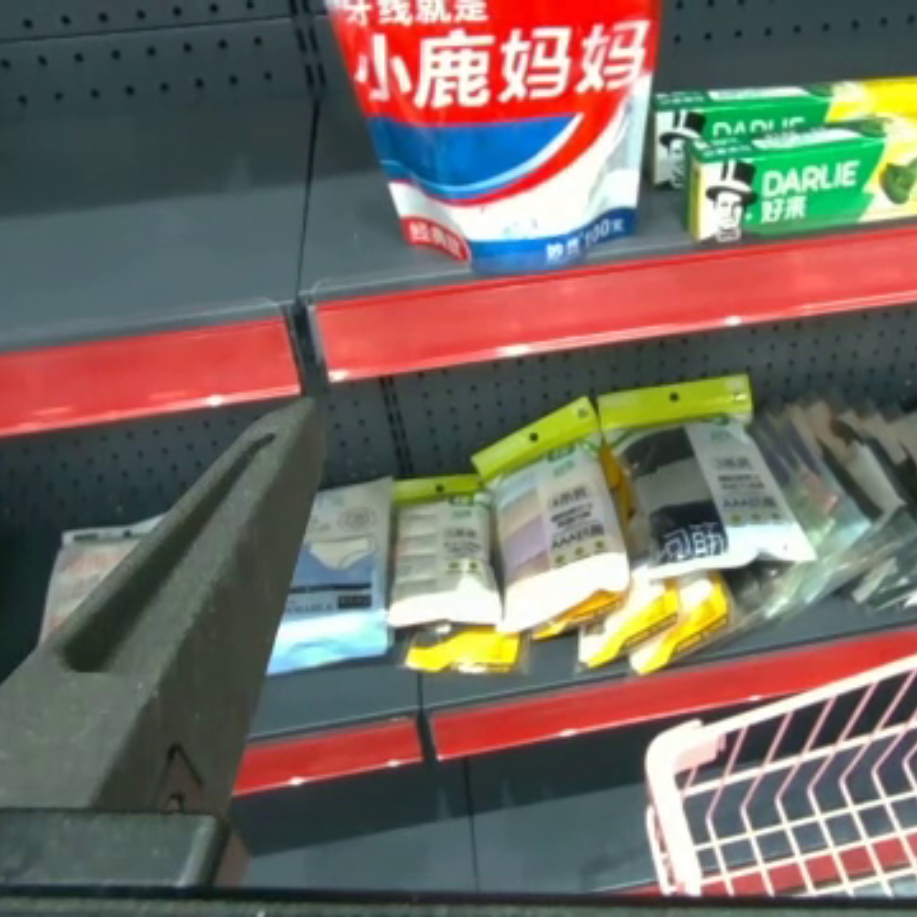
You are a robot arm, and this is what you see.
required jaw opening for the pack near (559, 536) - 12cm
